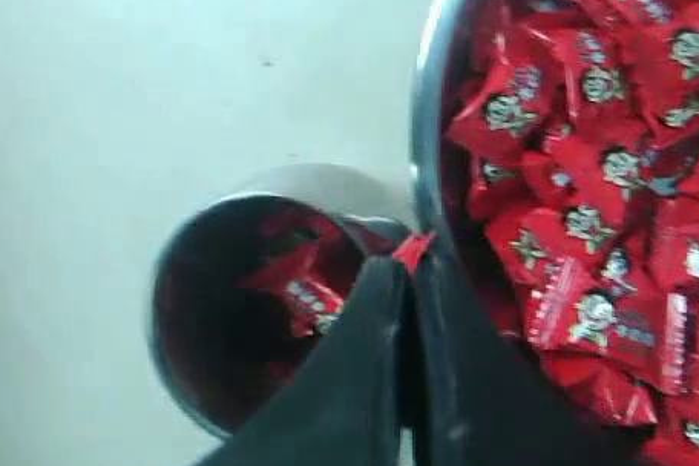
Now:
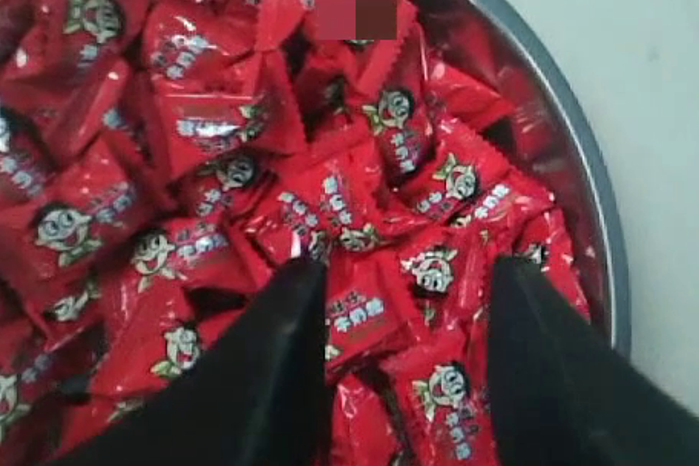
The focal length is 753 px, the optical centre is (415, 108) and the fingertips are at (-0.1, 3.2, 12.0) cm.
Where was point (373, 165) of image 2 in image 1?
out of view
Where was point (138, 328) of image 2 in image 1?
out of view
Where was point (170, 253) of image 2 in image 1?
out of view
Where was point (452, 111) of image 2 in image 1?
out of view
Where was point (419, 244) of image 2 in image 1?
out of view
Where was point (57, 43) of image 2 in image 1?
out of view
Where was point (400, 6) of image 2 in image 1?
out of view
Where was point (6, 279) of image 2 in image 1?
[640, 83]
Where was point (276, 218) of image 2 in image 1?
out of view
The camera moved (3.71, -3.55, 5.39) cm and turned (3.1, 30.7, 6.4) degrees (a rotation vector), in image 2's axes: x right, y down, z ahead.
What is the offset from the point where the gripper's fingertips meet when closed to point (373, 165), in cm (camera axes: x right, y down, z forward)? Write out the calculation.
Match in image 1: out of view, so can't triangulate
Depth by eye ≈ 20.9 cm
Right of the camera = (x - centre x) * depth / focal length = (373 - 415) * 20.9 / 753 = -1.2 cm
Down from the camera = (y - centre y) * depth / focal length = (165 - 108) * 20.9 / 753 = 1.6 cm
Offset = (right, down, depth) - fingertips = (-1.2, 1.6, 20.9) - (-0.1, 3.2, 12.0) = (-1.1, -1.6, 8.9) cm
If I closed now, would that point be between the fingertips? no
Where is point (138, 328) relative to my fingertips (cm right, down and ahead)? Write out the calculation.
Match in image 1: out of view, so can't triangulate
Depth by eye ≈ 18.6 cm
Right of the camera = (x - centre x) * depth / focal length = (138 - 415) * 18.6 / 753 = -6.8 cm
Down from the camera = (y - centre y) * depth / focal length = (328 - 108) * 18.6 / 753 = 5.4 cm
Offset = (right, down, depth) - fingertips = (-6.8, 5.4, 18.6) - (-0.1, 3.2, 12.0) = (-6.7, 2.2, 6.6) cm
If I closed now, would that point be between the fingertips? no
